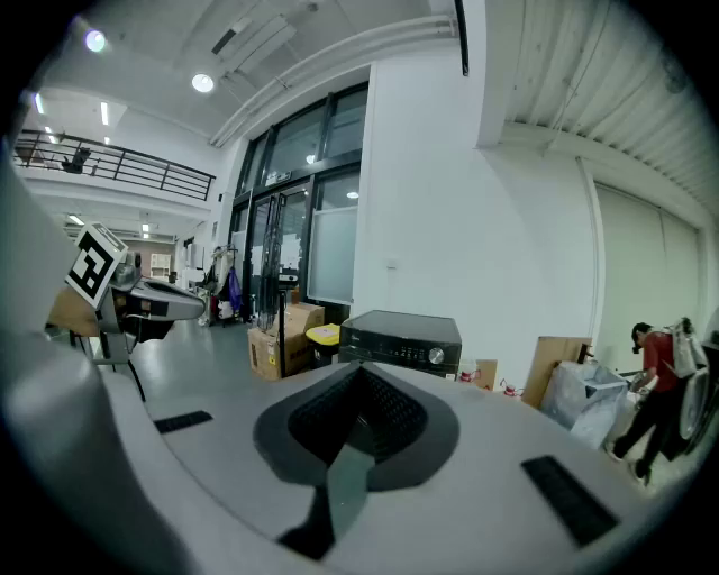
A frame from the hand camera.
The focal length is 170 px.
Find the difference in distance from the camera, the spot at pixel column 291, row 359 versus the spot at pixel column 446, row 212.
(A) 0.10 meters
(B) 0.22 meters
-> B
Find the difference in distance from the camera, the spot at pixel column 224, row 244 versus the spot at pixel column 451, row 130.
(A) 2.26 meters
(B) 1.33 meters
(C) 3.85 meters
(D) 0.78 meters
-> A
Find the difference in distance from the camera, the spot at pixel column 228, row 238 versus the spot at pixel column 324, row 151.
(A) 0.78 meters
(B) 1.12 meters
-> B
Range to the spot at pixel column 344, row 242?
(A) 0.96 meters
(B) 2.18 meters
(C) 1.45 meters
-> B
